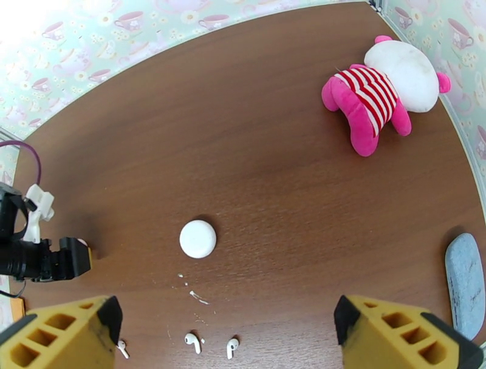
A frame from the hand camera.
With the gripper as reference, the pink plush toy at (397, 81) sits to the right.
In image space, the end effector points at the pink plush toy at (397, 81) after moving up.
The range from the camera to the pink plush toy at (397, 81) is 25.5 cm.
